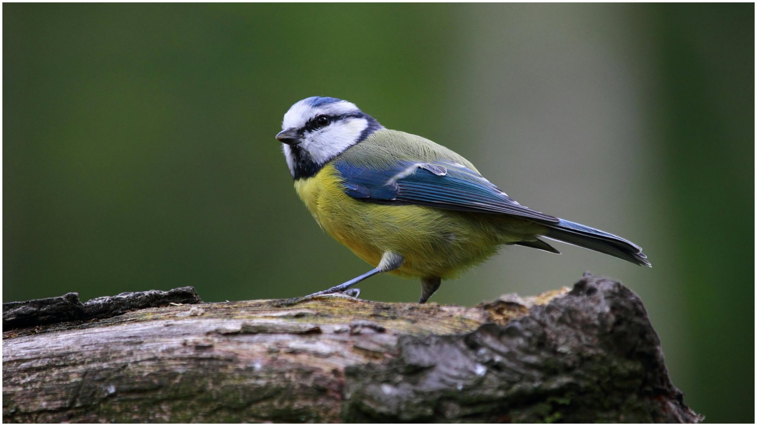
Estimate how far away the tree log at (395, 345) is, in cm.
322.0
